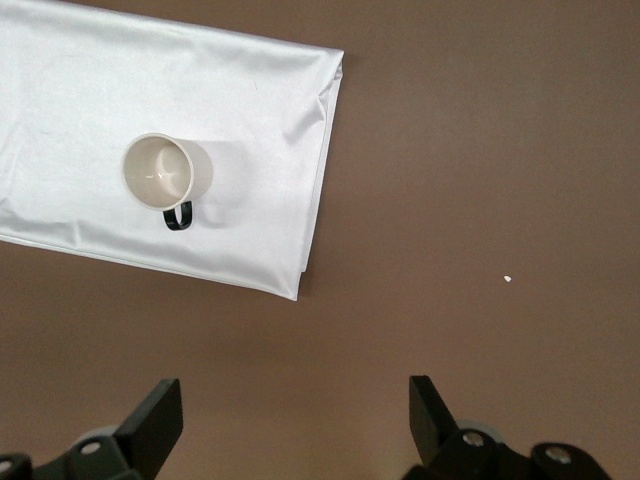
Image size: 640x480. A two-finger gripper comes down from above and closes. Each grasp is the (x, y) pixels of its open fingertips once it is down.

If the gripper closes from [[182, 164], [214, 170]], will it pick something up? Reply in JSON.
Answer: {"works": true}

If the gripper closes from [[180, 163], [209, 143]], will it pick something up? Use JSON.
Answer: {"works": true}

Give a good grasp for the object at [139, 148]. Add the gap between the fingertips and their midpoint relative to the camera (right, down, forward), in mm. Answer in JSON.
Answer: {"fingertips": [[168, 153], [171, 121]], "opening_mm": 41, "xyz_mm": [-196, -134, 496]}

